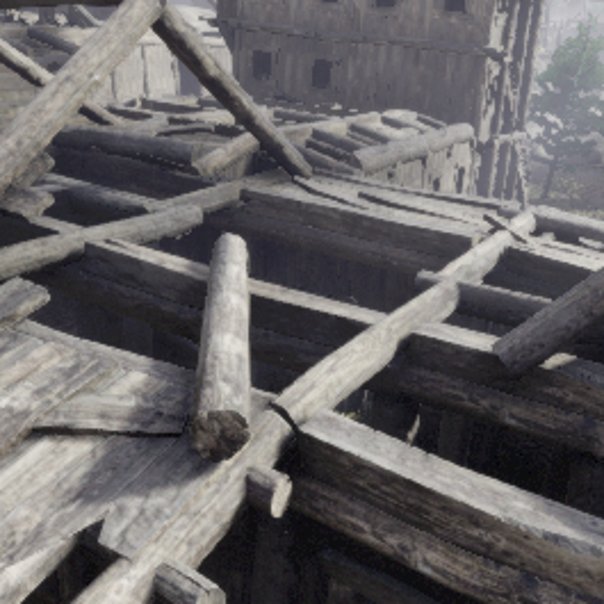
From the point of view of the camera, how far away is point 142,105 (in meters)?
19.9

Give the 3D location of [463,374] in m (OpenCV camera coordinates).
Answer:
(1.74, 0.79, 7.62)

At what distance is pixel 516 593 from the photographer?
16.3 feet

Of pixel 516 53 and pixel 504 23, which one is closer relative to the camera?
pixel 504 23

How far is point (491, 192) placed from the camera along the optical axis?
27.0m

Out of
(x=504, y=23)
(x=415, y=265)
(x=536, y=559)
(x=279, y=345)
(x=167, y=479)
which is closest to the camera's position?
(x=536, y=559)

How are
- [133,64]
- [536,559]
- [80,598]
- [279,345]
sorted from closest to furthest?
[80,598] → [536,559] → [279,345] → [133,64]

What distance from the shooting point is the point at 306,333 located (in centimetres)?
844

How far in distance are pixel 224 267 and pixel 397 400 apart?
2442 mm

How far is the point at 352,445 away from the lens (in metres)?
5.63

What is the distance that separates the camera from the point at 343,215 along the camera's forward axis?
40.5 feet

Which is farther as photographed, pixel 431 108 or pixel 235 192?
pixel 431 108

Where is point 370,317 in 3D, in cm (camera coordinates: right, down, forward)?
(78, 21, 815)

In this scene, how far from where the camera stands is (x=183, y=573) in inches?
183

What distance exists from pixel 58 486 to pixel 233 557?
1911 mm

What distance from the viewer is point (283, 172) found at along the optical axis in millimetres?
14826

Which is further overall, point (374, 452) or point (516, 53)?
point (516, 53)

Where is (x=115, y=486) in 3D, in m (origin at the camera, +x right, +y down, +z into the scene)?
(-1.34, 1.36, 5.28)

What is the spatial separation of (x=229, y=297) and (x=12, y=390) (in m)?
2.20

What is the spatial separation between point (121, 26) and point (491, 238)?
596cm

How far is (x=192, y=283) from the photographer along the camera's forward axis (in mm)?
9082

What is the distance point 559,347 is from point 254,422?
3182 millimetres

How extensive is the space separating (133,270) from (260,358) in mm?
2102
